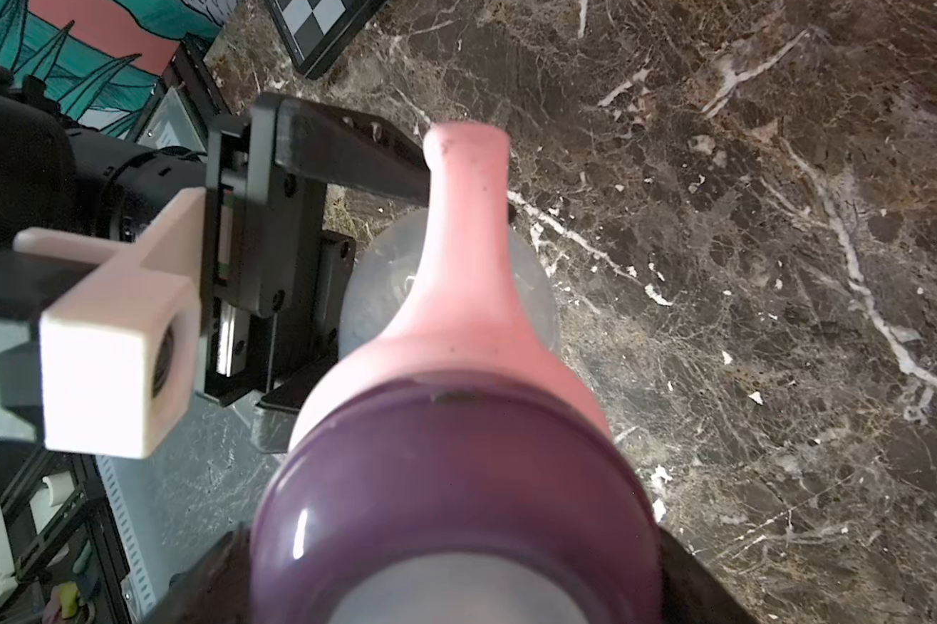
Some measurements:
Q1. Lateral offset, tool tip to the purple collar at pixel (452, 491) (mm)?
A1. Right: 2 millimetres

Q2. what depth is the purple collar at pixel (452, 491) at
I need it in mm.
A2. ~62 millimetres

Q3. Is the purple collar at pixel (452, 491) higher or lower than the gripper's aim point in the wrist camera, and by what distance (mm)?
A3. Up: 37 millimetres

